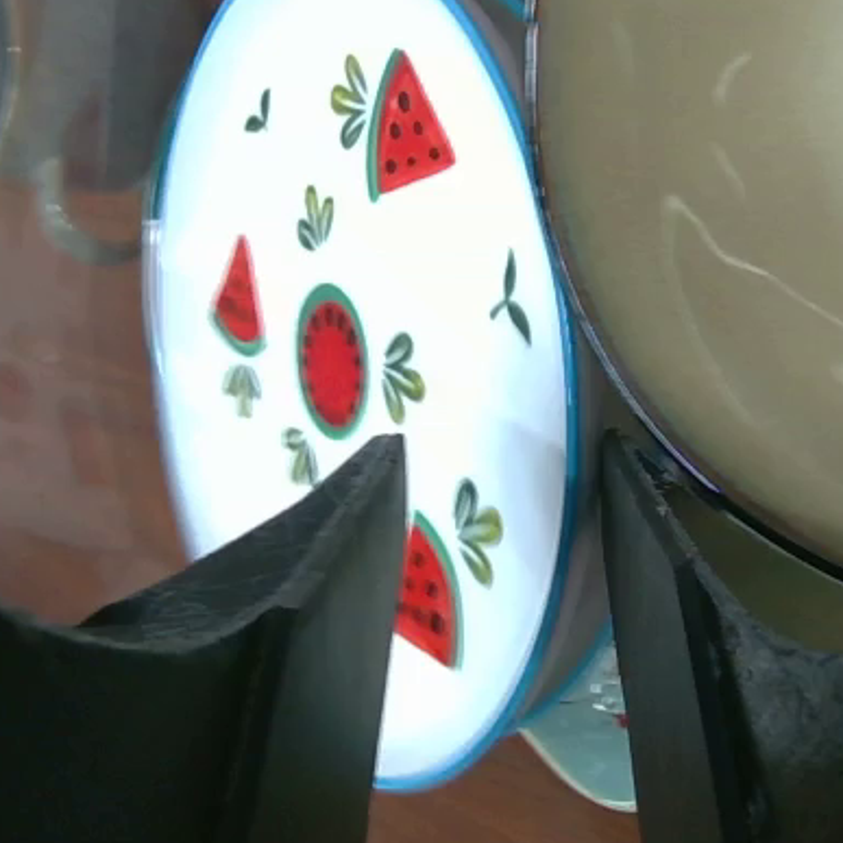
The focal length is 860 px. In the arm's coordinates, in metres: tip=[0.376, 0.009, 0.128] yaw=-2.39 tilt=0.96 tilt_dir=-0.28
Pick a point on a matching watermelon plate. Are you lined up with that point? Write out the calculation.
Matching watermelon plate: at (351, 282)
Where the gripper would land if lowered straight down: (532, 442)
Gap right in the picture ≈ -0.077 m
Gap up in the picture ≈ 0.028 m
Picture right, in the arm's axes = (cos(yaw), sin(yaw)) = (cos(-2.39), sin(-2.39)) = (-0.731, -0.683)
Picture up, in the arm's axes = (-sin(yaw), cos(yaw)) = (0.683, -0.731)
Move = gap right × picture right + gap up × picture up = -0.077 × (-0.731, -0.683) + 0.028 × (0.683, -0.731) = (0.075, 0.032) m
New position = tip + move = (0.376, 0.009) + (0.075, 0.032) = (0.451, 0.041) m
Length of the move = √(0.075² + 0.032²) = 0.082 m
Lined up (within 0.02 m)? 0.082 ≥ 0.02, so no
